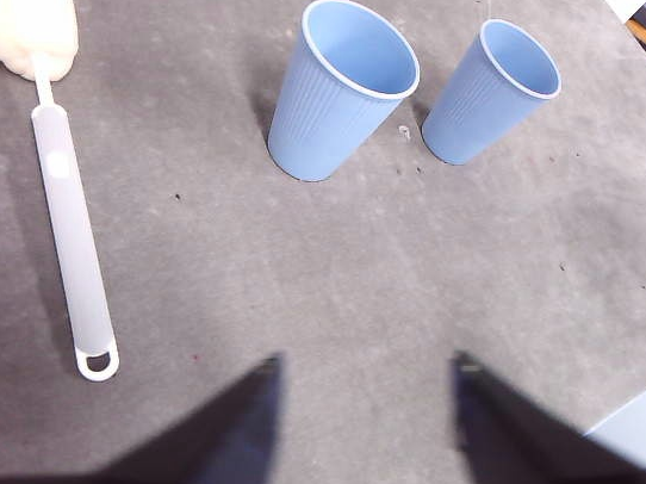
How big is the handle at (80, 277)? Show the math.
Actual span ≈ 16.3 cm
Endpoints: (46, 104), (101, 380)
Span in the image = sqrt((101 - 46)^2 + (380 - 104)^2) = 281 px
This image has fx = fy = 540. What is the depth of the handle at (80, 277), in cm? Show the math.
Distance from the camera = focal length * actual span / span in the image = 540 * 16.3 / 281 = 31.3 cm
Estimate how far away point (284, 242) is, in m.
0.38
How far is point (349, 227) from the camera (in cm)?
41.0
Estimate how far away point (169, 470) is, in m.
0.08
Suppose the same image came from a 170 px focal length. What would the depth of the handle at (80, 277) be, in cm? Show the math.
Distance from the camera = focal length * actual span / span in the image = 170 * 16.3 / 281 = 9.9 cm
